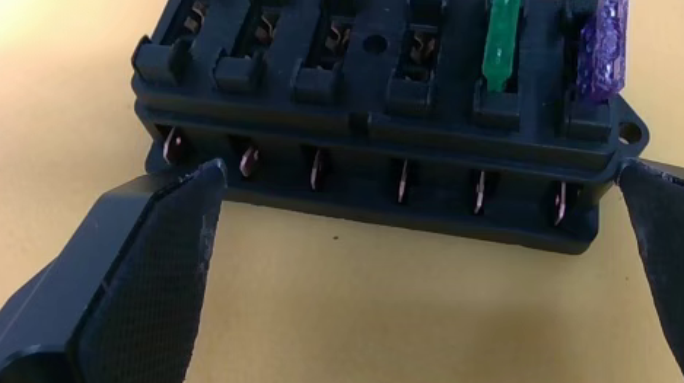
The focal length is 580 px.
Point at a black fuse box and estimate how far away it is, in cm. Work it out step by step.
Pixel: (340, 96)
Edges: (132, 61), (646, 134)
Apparent size = sqrt((646 - 132)^2 + (134 - 61)^2) = 519 px
True size: about 10.3 cm
Depth = focal length * true size / apparent size = 580 * 10.3 / 519 = 11.5 cm
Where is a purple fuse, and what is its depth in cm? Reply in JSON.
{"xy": [603, 50], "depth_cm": 10.4}
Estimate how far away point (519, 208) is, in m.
0.119
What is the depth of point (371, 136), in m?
0.112
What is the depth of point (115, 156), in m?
0.139
